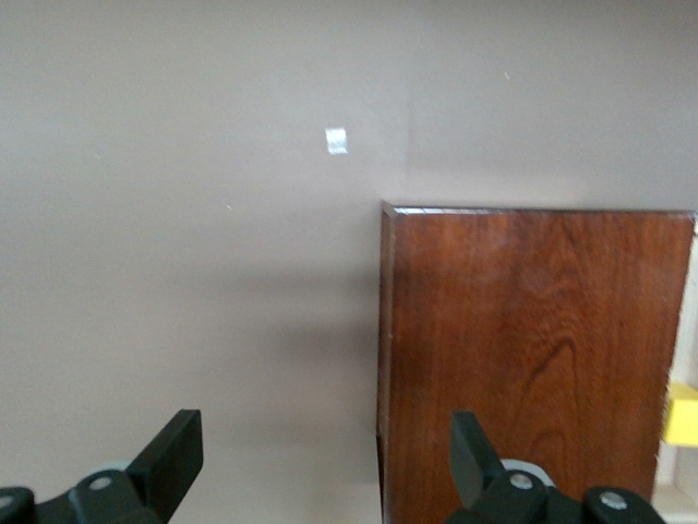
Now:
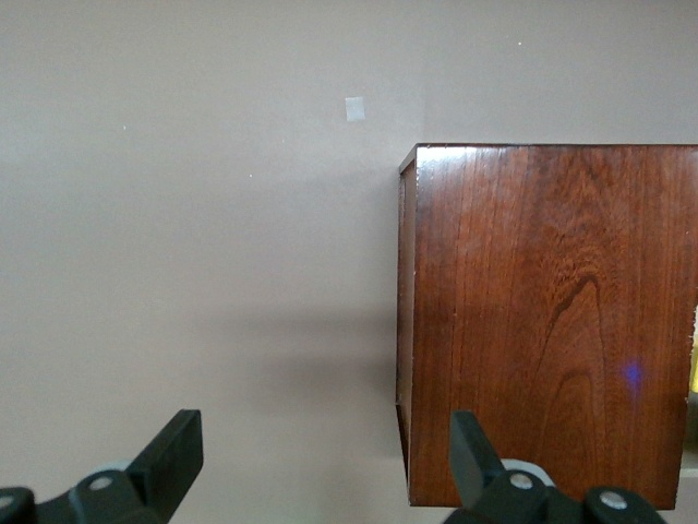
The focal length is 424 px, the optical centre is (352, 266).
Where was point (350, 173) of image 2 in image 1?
[331, 205]
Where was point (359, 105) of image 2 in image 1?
[340, 137]
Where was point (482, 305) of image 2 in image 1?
[458, 367]
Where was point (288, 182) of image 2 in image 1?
[268, 215]
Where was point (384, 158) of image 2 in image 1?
[366, 191]
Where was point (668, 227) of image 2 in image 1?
[645, 293]
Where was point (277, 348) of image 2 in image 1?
[258, 379]
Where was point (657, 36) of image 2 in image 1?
[645, 72]
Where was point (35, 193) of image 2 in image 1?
[5, 222]
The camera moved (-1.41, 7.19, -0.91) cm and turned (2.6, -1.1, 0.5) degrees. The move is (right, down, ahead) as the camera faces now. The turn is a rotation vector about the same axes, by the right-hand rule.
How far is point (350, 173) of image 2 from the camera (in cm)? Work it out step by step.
Same point in image 1: (331, 205)
Lens distortion: small
With the camera's turn undone = (331, 205) rotated by (-2.6, 1.1, -0.5) degrees = (339, 225)
Shift in y = 225 - 173 = 52 px
Pixels from centre = 225 - 266 = -41 px
Depth = (focal length · move down - pixels from centre · move ahead) / shift = (424 · 7.19 - (-41) · (-0.91)) / 52 = (3048.56 - 37.31) / 52 = 3011.25 / 52 = 57.9 cm
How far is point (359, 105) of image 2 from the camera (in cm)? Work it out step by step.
Same point in image 1: (340, 137)
Lens distortion: small
With the camera's turn undone = (340, 137) rotated by (-2.6, 1.1, -0.5) degrees = (347, 158)
Shift in y = 158 - 105 = 53 px
Pixels from centre = 158 - 266 = -108 px
Depth = (focal length · move down - pixels from centre · move ahead) / shift = (424 · 7.19 - (-108) · (-0.91)) / 53 = (3048.56 - 98.28) / 53 = 2950.28 / 53 = 55.7 cm
